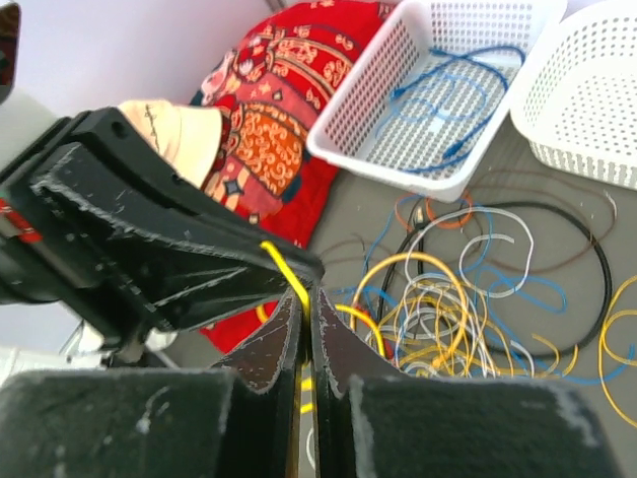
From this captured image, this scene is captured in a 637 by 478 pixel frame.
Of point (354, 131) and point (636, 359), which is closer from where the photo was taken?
point (636, 359)

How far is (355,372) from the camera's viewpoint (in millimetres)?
74

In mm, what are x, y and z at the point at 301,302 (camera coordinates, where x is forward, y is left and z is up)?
(123, 5, -20)

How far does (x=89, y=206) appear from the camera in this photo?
14.3 cm

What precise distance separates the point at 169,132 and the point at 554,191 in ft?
1.818

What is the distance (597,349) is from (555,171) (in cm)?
24.1

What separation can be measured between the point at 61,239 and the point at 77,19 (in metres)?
0.669

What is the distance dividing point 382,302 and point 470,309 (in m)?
0.116

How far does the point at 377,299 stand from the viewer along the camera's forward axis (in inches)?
22.16

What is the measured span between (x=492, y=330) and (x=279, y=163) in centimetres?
38.5

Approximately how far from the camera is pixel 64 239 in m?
0.150

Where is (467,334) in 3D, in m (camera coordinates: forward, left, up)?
(0.489, -0.184, -0.118)

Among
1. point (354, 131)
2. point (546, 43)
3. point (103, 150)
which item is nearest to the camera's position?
point (103, 150)

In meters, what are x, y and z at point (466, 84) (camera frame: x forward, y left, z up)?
(0.667, -0.249, 0.260)

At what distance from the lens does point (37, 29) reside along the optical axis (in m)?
0.603

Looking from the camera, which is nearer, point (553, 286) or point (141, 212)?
point (141, 212)

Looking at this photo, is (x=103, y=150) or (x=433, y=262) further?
(x=433, y=262)

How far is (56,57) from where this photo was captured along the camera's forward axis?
0.631 m

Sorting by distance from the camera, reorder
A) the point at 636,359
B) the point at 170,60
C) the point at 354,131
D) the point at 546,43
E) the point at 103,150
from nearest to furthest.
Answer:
the point at 103,150 < the point at 636,359 < the point at 546,43 < the point at 354,131 < the point at 170,60

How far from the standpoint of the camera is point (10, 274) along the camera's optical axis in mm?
174

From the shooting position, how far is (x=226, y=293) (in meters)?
0.198

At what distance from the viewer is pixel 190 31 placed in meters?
0.776

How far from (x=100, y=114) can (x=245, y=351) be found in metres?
0.131
